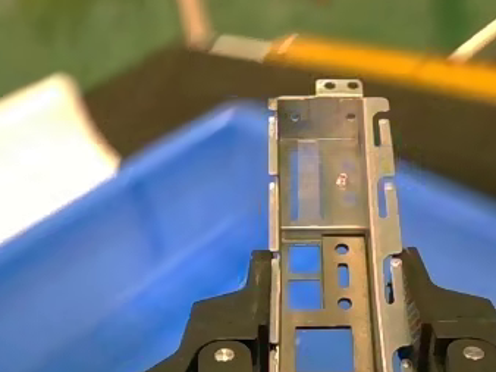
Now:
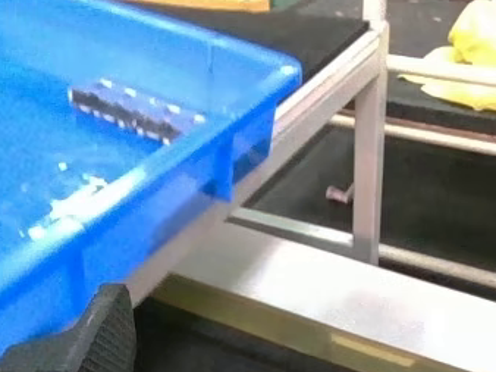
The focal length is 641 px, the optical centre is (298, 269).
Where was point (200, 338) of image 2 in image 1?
out of view
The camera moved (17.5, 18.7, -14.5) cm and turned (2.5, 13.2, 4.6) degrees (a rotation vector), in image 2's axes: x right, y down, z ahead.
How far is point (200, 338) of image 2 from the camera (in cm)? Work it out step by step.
Same point in image 1: out of view, so can't triangulate
Depth by eye ≈ 53.8 cm
